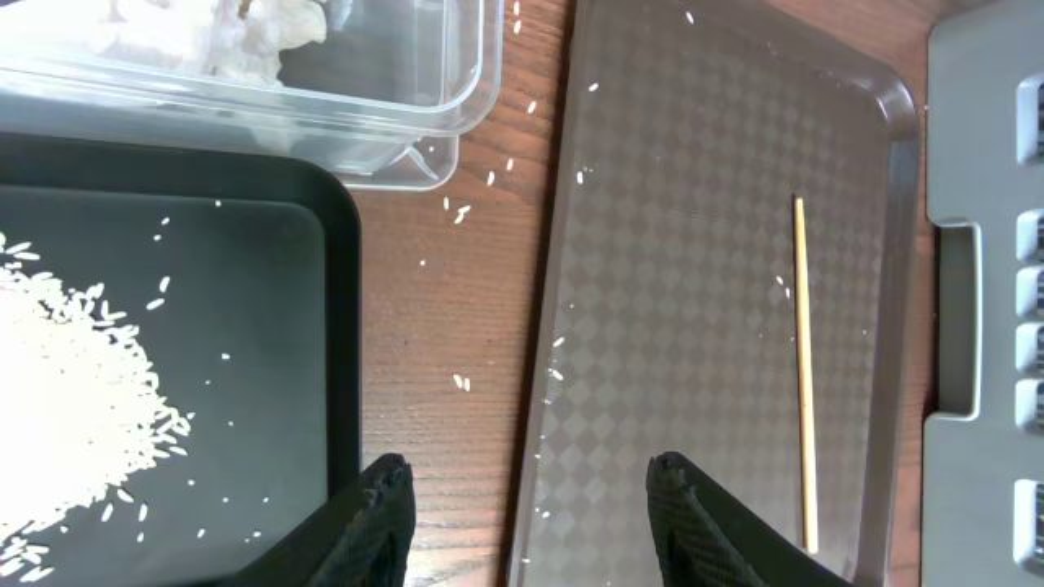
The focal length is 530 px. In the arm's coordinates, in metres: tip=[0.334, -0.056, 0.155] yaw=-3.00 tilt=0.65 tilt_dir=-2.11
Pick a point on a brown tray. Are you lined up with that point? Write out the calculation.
Brown tray: pixel (738, 114)
Spot straight below the gripper: (368, 376)
Error right in the image: about 0.223 m
Error up in the image: about 0.156 m
Image right, in the arm's axes = (cos(yaw), sin(yaw)) = (cos(-3.00), sin(-3.00)) = (-0.990, -0.141)
Image up, in the arm's axes = (-sin(yaw), cos(yaw)) = (0.141, -0.990)
Move = error right * image right + error up * image up = 0.223 * (-0.990, -0.141) + 0.156 * (0.141, -0.990) = (-0.199, -0.186) m
Target = tip + move = (0.334, -0.056) + (-0.199, -0.186) = (0.135, -0.242) m
Length of the move = sqrt((-0.199)^2 + (-0.186)^2) = 0.272 m
Lined up (within 0.02 m)? 0.272 >= 0.02, so no
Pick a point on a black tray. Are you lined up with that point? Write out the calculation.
Black tray: pixel (255, 255)
Spot straight below the gripper: (368, 376)
Error right in the image: about -0.047 m
Error up in the image: about 0.053 m
Image right, in the arm's axes = (cos(yaw), sin(yaw)) = (cos(-3.00), sin(-3.00)) = (-0.990, -0.141)
Image up, in the arm's axes = (-sin(yaw), cos(yaw)) = (0.141, -0.990)
Move = error right * image right + error up * image up = -0.047 * (-0.990, -0.141) + 0.053 * (0.141, -0.990) = (0.054, -0.046) m
Target = tip + move = (0.334, -0.056) + (0.054, -0.046) = (0.388, -0.102) m
Length of the move = sqrt(0.054^2 + (-0.046)^2) = 0.071 m
Lined up (within 0.02 m)? 0.071 >= 0.02, so no
